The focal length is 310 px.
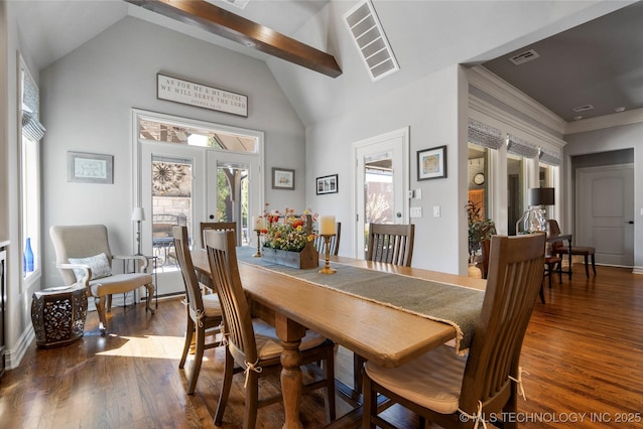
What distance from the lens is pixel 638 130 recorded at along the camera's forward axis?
538cm

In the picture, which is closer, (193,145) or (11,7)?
(11,7)

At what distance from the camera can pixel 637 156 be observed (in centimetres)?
534

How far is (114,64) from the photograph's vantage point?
366cm

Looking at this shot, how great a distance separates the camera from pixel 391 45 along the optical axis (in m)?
3.35

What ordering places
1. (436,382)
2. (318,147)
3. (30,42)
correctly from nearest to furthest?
(436,382) → (30,42) → (318,147)

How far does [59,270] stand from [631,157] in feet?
29.9

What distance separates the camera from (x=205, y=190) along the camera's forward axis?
169 inches

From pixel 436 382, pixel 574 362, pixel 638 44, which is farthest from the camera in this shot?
pixel 638 44

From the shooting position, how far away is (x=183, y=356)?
6.98 feet

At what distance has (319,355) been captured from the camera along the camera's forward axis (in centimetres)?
150

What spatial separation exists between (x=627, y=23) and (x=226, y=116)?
4.58m

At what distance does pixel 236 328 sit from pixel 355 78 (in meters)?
3.50

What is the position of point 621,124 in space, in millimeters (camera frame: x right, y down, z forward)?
(5365, -1614, 5532)

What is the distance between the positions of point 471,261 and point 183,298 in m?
3.65

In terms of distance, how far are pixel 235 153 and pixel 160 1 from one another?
7.01 feet

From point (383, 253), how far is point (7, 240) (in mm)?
2631

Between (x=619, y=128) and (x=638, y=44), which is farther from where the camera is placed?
(x=619, y=128)

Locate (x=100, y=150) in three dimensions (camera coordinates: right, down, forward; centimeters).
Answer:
(-255, -74, 356)

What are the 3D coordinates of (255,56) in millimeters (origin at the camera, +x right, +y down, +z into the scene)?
(-1001, -2388, 4680)

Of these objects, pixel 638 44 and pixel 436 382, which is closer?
pixel 436 382

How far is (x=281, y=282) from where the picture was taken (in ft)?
4.94

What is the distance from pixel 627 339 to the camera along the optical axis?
2.53 metres
